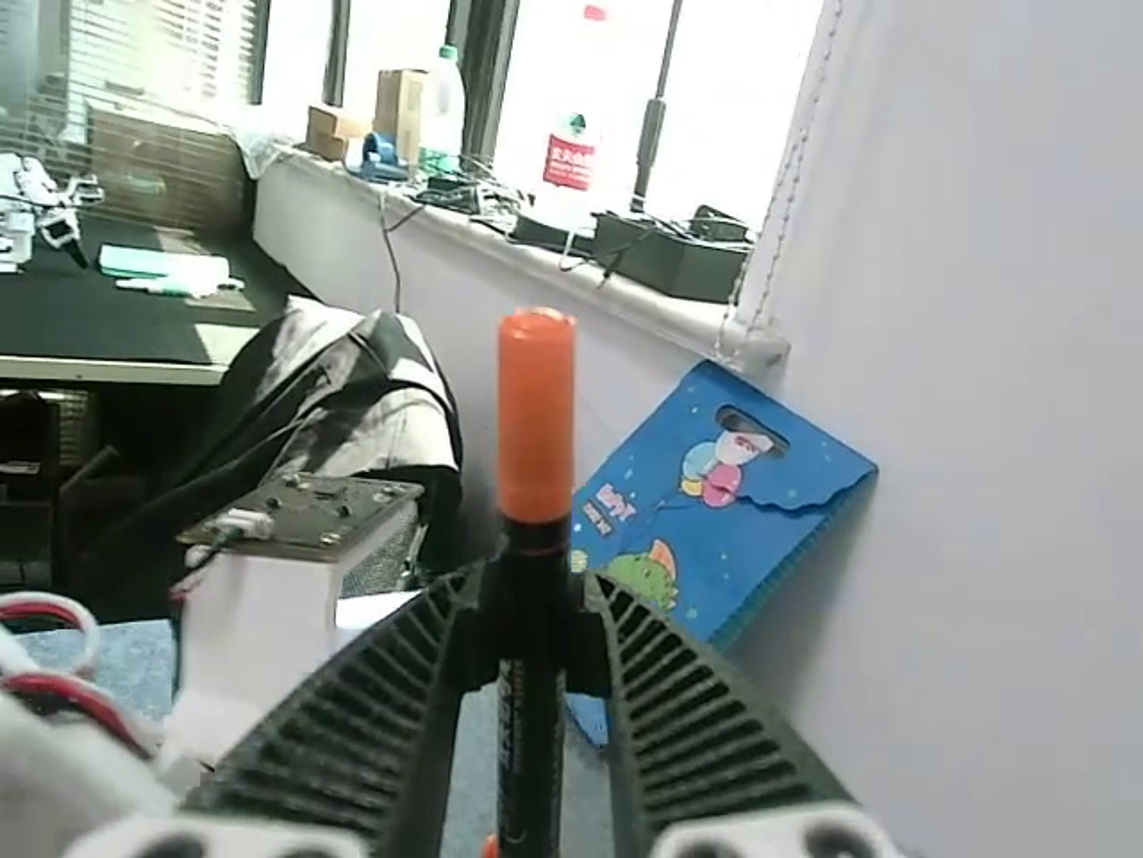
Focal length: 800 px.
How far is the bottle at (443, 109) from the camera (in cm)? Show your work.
Real span ≈ 6.3 cm
Endpoints: (423, 108), (465, 111)
Span in the image = √((465 − 423)² + (111 − 108)²) = 42 px
Depth = focal length × real span ÷ span in the image = 800 × 6.3 ÷ 42 = 120.0 cm
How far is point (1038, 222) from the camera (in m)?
0.444
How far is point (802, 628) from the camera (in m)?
0.570
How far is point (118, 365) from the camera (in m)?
0.930
